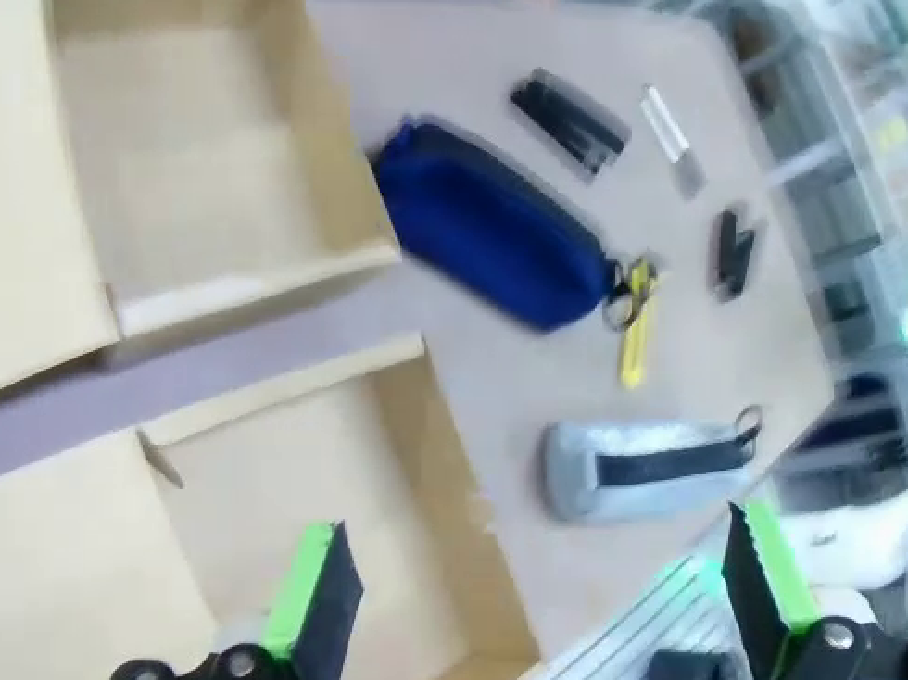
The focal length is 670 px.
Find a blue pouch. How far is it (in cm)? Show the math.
Position in the image: (467, 215)
Edge pixels: (378, 155), (600, 303)
Size in the image = √((600 - 378)² + (303 - 155)²) = 267 px
True size ≈ 20.9 cm
Depth = focal length · true size / size in the image = 670 · 20.9 / 267 = 52.4 cm
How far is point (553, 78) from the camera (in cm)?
66.2
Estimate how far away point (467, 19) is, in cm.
60.2
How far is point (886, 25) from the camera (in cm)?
189.4
